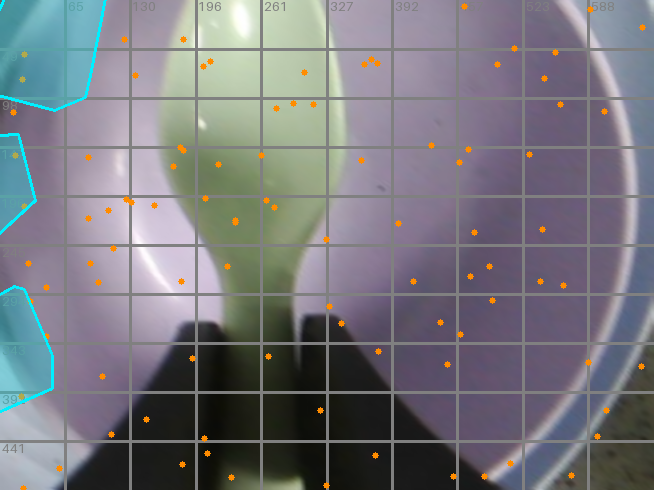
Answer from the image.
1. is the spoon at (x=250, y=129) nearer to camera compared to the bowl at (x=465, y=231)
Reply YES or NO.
YES
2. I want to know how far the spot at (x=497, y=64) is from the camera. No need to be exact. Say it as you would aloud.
one hundred seventy-eight millimetres
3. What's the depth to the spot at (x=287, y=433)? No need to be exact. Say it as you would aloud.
one hundred nine millimetres
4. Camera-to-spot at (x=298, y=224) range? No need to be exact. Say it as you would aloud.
one hundred twenty-six millimetres
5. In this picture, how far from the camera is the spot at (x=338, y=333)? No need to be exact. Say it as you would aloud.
one hundred ten millimetres
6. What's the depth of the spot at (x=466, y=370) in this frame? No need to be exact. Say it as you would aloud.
one hundred eighty millimetres
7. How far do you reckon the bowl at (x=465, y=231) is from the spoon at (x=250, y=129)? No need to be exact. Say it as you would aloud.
ninety millimetres
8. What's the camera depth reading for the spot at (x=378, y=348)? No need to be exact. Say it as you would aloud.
one hundred ninety-five millimetres
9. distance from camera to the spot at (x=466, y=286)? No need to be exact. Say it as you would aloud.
one hundred ninety-two millimetres
